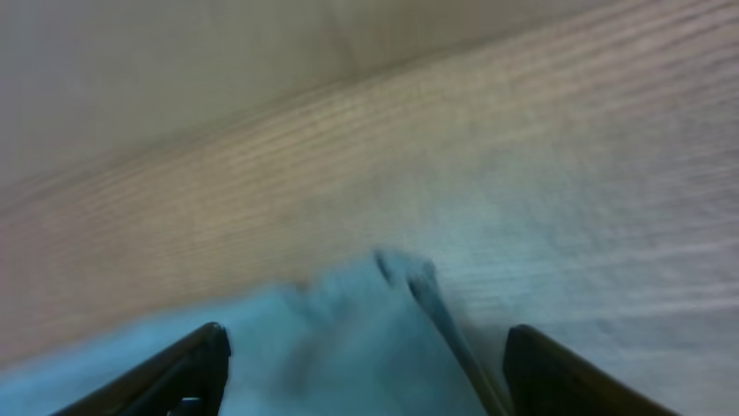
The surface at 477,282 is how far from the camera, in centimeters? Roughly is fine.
17 centimeters
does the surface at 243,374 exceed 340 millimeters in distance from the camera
no
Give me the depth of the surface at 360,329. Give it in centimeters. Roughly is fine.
18 centimeters
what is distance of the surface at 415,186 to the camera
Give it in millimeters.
198 millimeters
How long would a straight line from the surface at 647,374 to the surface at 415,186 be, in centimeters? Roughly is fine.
12 centimeters
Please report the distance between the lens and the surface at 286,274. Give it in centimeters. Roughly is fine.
20 centimeters
